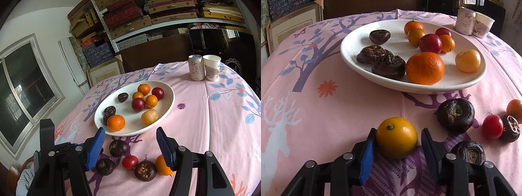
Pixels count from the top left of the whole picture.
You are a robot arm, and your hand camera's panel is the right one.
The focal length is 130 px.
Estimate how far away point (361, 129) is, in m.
0.133
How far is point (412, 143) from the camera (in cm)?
10.3
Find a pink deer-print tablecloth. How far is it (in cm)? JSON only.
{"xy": [320, 129], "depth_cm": 12.7}
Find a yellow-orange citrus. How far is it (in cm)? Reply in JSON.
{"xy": [396, 137], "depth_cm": 9.8}
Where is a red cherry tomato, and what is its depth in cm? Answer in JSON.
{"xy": [492, 126], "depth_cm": 11.7}
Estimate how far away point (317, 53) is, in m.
0.233
